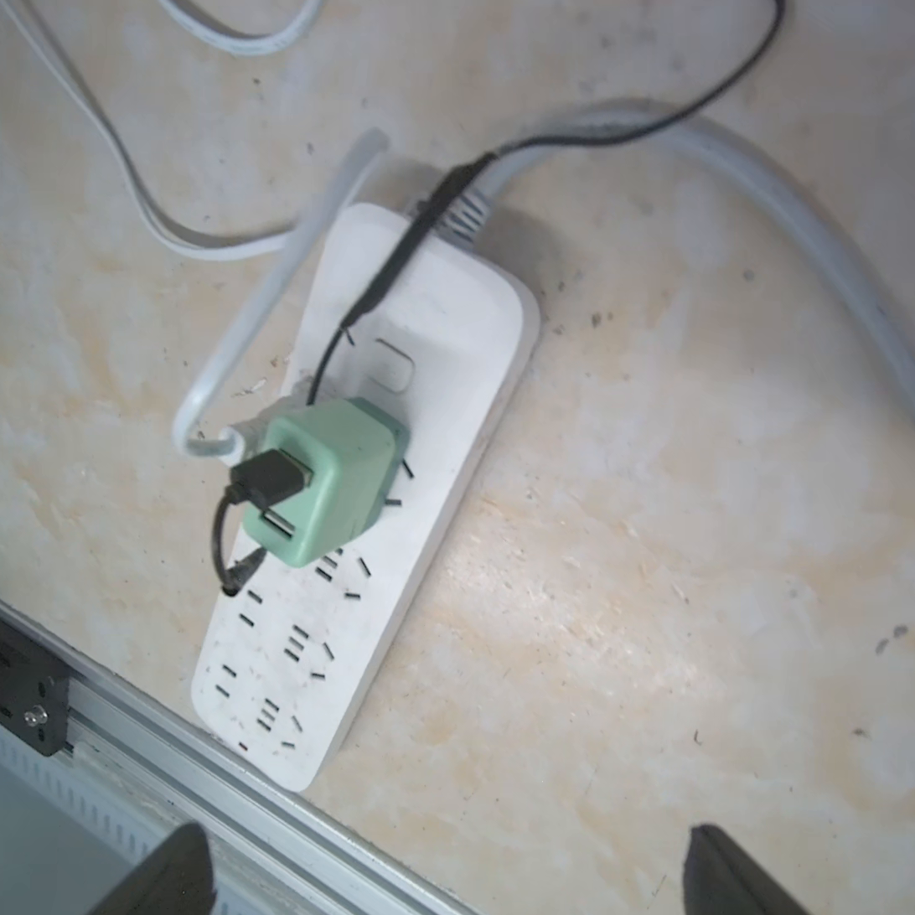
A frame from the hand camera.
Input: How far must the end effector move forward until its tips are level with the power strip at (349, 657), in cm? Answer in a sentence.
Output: Counting only the direction the gripper points, the power strip at (349, 657) is ahead of the jaw tips by 11.3cm.
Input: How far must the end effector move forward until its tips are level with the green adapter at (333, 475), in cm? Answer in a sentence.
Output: Counting only the direction the gripper points, the green adapter at (333, 475) is ahead of the jaw tips by 7.9cm.
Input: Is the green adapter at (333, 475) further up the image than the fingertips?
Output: Yes.
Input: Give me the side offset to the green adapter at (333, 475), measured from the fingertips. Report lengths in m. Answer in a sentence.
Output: Seen from the wrist camera, the green adapter at (333, 475) is offset from the fingertips by 0.033m to the left.
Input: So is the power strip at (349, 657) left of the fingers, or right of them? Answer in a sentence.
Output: In this image, the power strip at (349, 657) sits on the gripper's left.
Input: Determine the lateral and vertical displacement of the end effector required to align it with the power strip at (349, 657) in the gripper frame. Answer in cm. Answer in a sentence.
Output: Aligning the claw with the power strip at (349, 657) in the gripper's own frame takes 4.2cm to the left and 6.5cm down.
